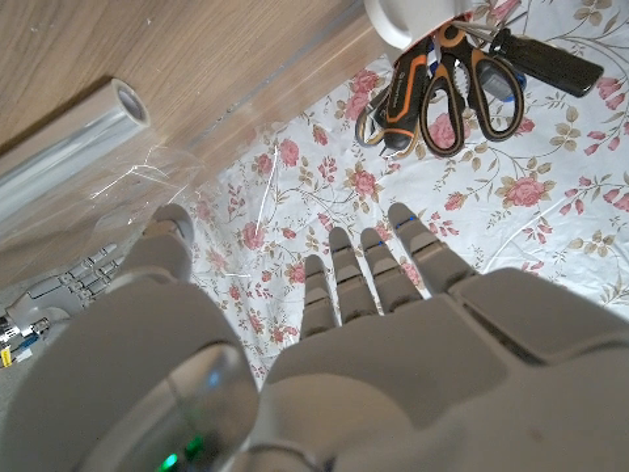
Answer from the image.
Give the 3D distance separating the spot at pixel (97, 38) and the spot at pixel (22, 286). 96.7 centimetres
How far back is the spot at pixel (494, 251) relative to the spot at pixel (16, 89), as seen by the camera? My estimate is 41.5 centimetres.
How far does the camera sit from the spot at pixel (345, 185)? Around 73.5 centimetres.
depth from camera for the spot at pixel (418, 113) 31.7 centimetres or so.
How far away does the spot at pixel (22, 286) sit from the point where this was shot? It's roughly 84.5 centimetres from the lens.
